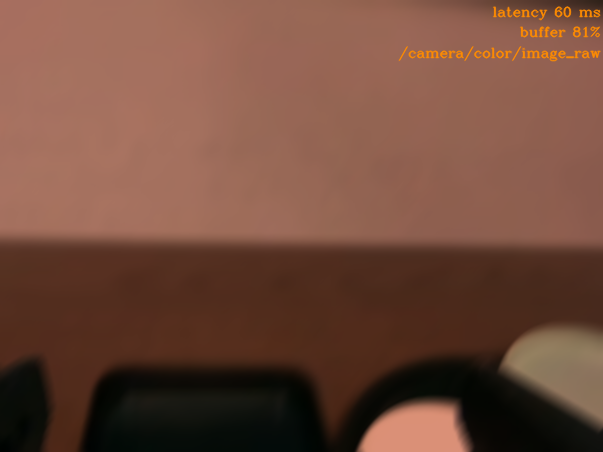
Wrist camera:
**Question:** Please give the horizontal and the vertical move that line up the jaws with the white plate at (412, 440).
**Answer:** In the plane normal to the approach direction, the tool must move to align with the white plate at (412, 440) by 13.5 cm right and 28.1 cm down.

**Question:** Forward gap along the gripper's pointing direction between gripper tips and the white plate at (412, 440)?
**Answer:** The approach-axis offset between the TCP and the white plate at (412, 440) is 21.0 cm.

